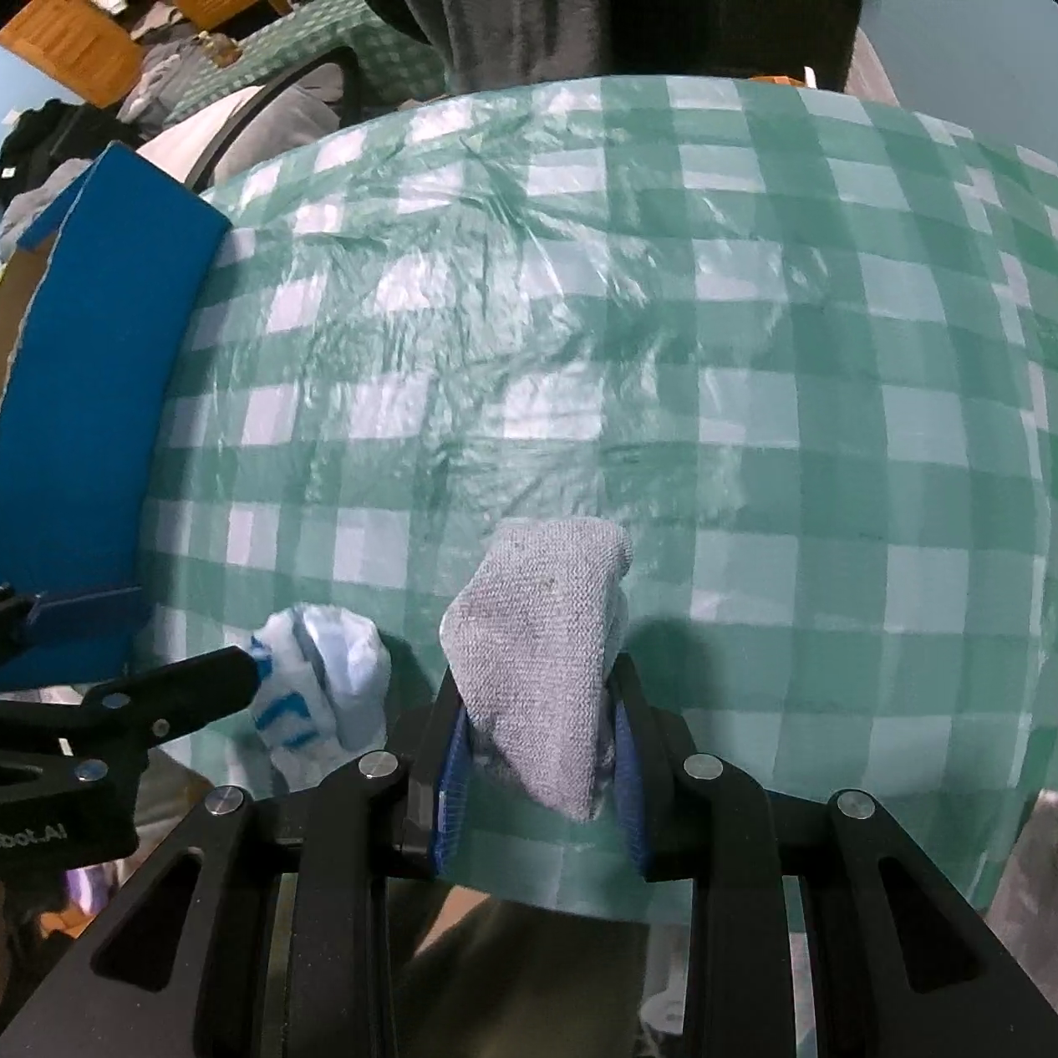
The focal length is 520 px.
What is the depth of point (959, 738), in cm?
13.7
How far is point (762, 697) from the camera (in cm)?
16.0
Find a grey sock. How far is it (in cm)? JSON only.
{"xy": [531, 635], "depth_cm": 10.2}
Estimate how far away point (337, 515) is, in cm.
20.8
